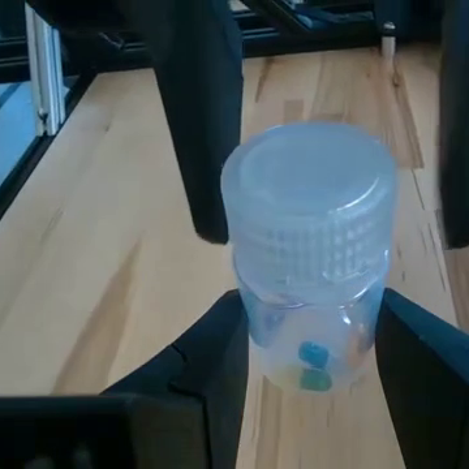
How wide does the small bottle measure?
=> 3.2 cm
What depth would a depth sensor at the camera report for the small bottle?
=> 8.1 cm
